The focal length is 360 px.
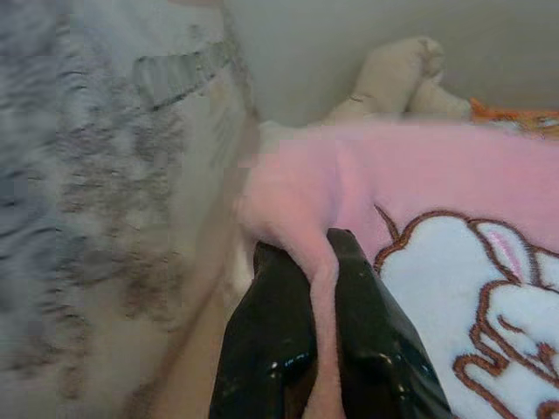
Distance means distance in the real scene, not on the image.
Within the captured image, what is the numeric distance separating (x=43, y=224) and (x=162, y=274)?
0.505ft

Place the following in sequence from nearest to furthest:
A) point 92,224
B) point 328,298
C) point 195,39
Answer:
point 328,298 < point 92,224 < point 195,39

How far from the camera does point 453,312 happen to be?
0.298 feet

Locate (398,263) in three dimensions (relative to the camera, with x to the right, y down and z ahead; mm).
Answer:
(35, 16, 107)

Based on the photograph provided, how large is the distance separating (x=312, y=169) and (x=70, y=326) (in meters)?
0.202

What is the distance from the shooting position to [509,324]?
9.1 centimetres

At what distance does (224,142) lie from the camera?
73.0cm

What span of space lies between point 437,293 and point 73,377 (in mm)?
225

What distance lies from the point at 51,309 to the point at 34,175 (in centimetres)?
8.1

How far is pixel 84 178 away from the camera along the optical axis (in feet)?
0.857

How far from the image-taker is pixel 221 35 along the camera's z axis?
894 millimetres

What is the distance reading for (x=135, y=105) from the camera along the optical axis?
14.57 inches

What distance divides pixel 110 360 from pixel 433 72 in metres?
1.198

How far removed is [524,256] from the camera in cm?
11.4

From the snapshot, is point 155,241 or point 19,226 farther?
point 155,241

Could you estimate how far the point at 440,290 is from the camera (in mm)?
99

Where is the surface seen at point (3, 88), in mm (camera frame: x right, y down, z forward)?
(-167, -73, 212)

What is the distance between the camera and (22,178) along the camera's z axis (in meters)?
0.207

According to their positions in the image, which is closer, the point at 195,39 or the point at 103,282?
the point at 103,282

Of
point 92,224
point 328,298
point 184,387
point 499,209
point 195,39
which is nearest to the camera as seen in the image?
point 328,298

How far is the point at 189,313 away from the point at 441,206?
0.341 meters

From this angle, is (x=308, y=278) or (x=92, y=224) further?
(x=92, y=224)

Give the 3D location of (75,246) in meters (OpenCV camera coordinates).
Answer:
(-0.138, 0.024, 0.236)
